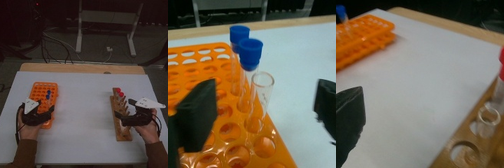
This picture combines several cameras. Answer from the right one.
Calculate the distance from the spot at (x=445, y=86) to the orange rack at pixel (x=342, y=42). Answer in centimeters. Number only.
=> 23.8
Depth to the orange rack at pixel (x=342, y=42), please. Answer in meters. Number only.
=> 0.363
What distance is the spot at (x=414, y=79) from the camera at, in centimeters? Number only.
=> 32.7
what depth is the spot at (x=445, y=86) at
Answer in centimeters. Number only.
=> 30.4
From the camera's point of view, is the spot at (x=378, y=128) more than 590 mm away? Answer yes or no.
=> No
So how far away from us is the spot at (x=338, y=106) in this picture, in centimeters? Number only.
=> 6.8
